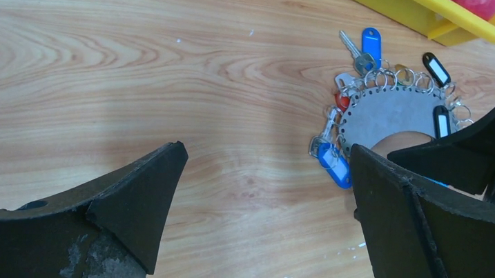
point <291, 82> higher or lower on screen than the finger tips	higher
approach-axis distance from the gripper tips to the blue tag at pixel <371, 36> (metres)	0.184
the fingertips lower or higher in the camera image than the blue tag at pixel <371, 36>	lower
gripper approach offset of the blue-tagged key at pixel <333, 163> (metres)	0.055
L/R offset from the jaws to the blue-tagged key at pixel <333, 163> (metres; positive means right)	+0.061
